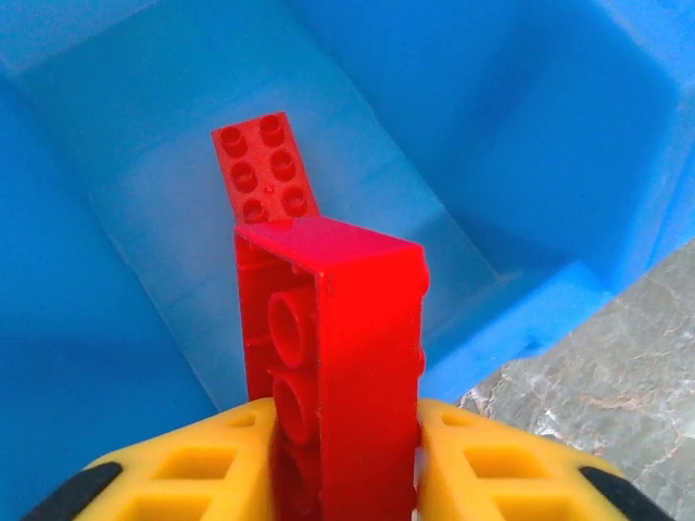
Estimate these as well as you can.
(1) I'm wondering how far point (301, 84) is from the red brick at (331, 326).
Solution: Roughly 16.9 cm
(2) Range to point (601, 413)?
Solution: Roughly 17.3 cm
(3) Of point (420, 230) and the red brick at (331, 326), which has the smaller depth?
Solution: The red brick at (331, 326)
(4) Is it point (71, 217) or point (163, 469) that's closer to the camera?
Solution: Point (163, 469)
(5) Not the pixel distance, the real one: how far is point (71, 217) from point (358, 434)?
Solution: Roughly 13.8 cm
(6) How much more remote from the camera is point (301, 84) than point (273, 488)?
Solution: Roughly 12.6 cm
